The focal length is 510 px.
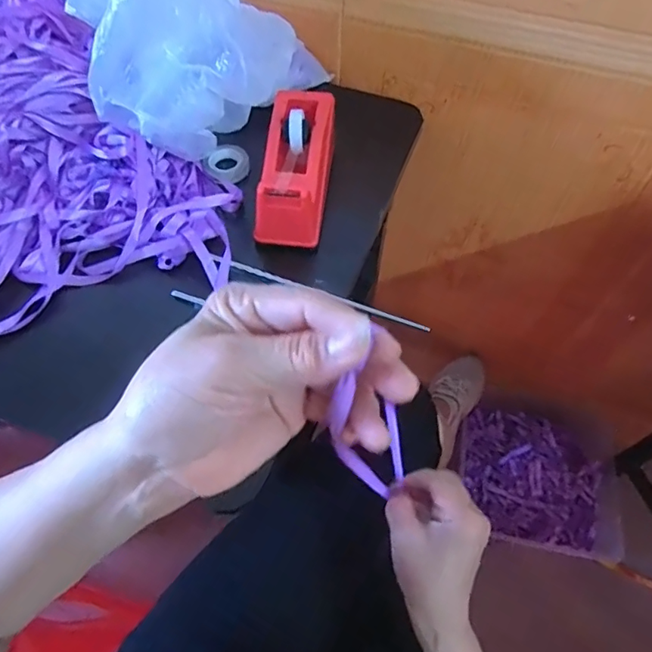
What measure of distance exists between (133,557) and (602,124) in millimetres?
994

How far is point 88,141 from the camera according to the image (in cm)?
51.0

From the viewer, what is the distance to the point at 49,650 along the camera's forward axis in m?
0.592

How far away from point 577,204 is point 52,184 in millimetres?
632

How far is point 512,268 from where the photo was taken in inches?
33.32

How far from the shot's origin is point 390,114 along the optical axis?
602mm

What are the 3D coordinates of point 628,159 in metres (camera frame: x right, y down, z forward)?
(0.360, -0.198, 0.609)

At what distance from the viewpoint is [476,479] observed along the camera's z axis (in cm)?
102.6

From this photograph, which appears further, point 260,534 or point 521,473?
point 521,473

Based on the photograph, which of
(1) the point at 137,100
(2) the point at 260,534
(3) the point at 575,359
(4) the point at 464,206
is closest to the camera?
(1) the point at 137,100

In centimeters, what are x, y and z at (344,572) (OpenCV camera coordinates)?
(1.8, 23.4, 48.5)

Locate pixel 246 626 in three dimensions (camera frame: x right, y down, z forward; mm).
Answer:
(-74, 279, 475)

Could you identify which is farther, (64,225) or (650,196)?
(650,196)

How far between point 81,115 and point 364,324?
475 mm

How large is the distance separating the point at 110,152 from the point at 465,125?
42.2 centimetres

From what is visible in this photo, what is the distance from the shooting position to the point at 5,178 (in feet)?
1.662

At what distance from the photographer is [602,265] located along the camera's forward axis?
2.537 feet

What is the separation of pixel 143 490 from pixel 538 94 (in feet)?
1.958

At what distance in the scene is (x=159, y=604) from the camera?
1.606 ft

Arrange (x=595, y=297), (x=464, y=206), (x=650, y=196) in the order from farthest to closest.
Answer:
(x=595, y=297)
(x=464, y=206)
(x=650, y=196)

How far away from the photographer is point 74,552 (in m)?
0.257

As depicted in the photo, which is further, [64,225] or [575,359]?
[575,359]

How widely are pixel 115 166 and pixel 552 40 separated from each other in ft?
1.532
